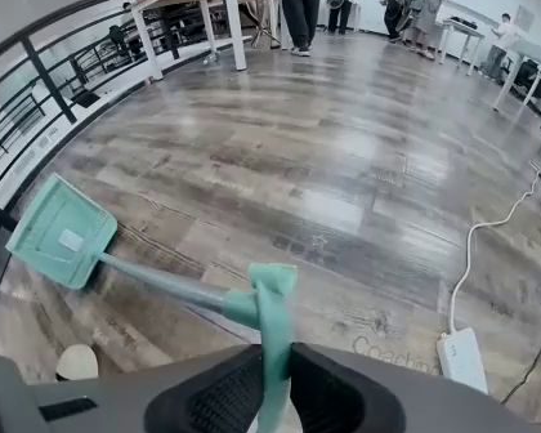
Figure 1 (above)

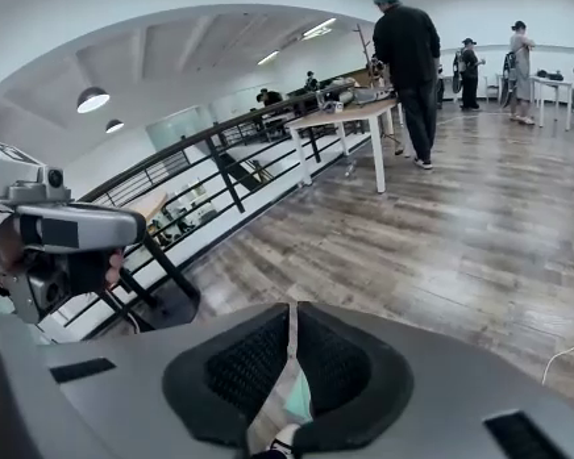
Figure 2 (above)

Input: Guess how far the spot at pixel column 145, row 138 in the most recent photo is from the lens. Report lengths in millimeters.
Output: The spot at pixel column 145, row 138 in the most recent photo sits 5250 mm from the camera.
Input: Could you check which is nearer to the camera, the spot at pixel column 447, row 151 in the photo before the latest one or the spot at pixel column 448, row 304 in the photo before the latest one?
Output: Weighing the spot at pixel column 447, row 151 in the photo before the latest one against the spot at pixel column 448, row 304 in the photo before the latest one for camera distance, the nearer is the spot at pixel column 448, row 304 in the photo before the latest one.
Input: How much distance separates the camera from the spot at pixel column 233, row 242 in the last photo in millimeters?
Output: The distance from the camera to the spot at pixel column 233, row 242 in the last photo is 1839 mm.
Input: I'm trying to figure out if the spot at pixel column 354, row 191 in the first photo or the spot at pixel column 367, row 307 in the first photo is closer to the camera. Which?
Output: Out of the spot at pixel column 354, row 191 in the first photo and the spot at pixel column 367, row 307 in the first photo, closest to the camera is the spot at pixel column 367, row 307 in the first photo.
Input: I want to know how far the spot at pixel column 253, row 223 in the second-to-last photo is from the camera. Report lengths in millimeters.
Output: From where the picture was taken, the spot at pixel column 253, row 223 in the second-to-last photo is about 472 mm away.
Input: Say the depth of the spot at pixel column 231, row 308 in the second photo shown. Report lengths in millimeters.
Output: The camera's distance to the spot at pixel column 231, row 308 in the second photo shown comes out to 1234 mm.
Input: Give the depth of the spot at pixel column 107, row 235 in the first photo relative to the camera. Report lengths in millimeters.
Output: The distance between the lens and the spot at pixel column 107, row 235 in the first photo is 465 mm.
